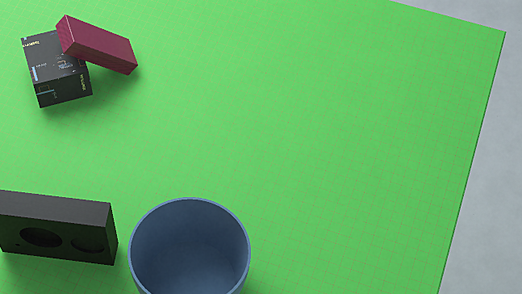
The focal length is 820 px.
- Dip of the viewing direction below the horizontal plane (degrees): 57
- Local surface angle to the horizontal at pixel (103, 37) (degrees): 44
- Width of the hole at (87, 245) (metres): 0.035
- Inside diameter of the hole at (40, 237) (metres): 0.044
